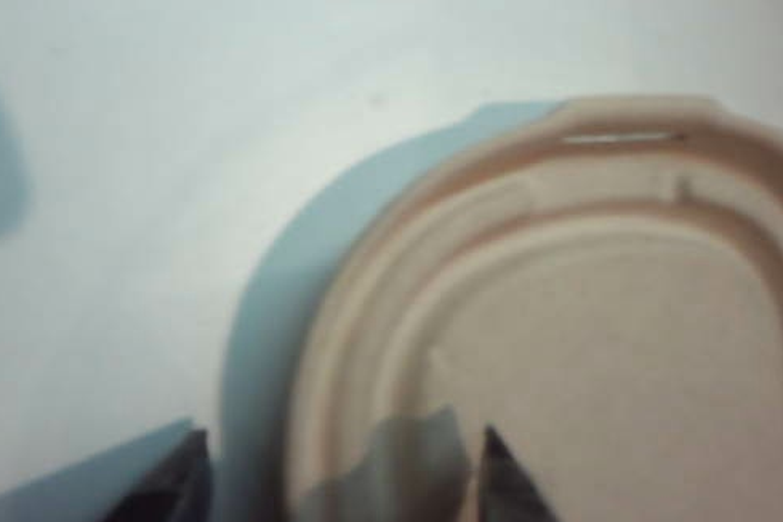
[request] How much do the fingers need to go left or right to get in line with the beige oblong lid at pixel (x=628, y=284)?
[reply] 47 mm to the right
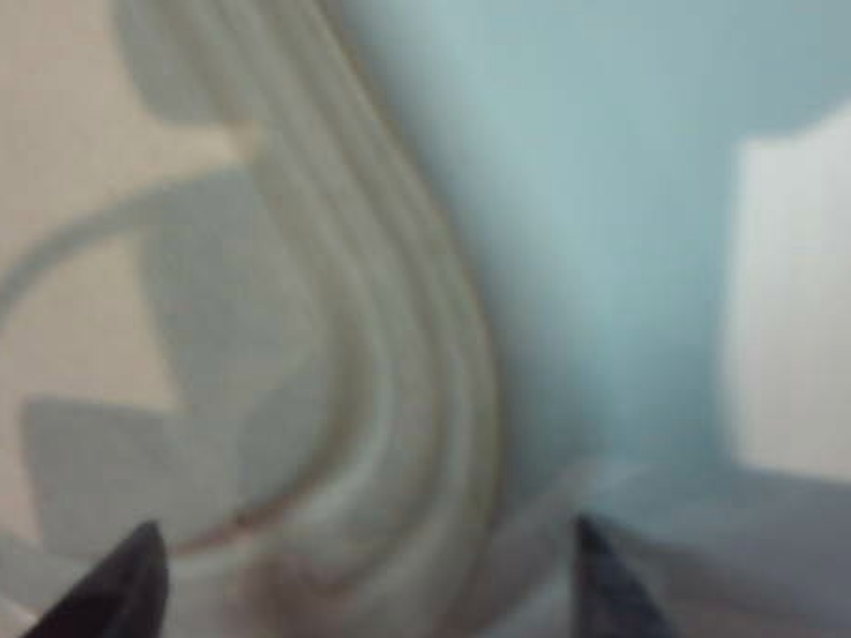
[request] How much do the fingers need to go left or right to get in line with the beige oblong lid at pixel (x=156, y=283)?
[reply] 30 mm to the left
